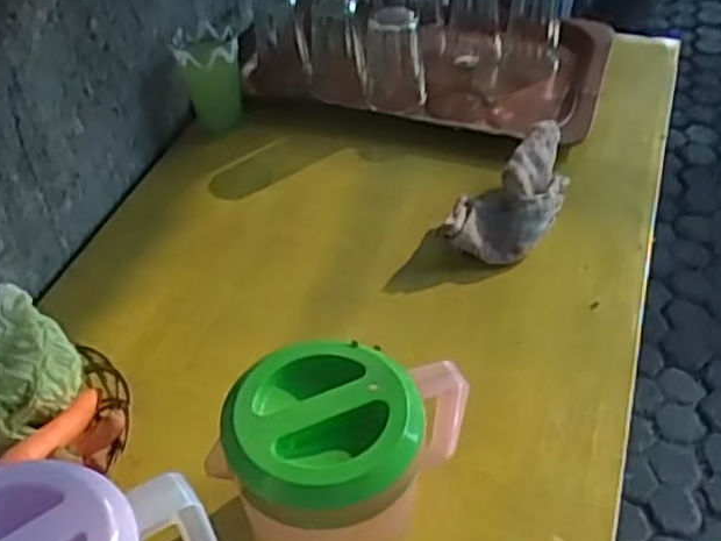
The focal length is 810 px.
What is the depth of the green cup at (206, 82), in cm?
101.7
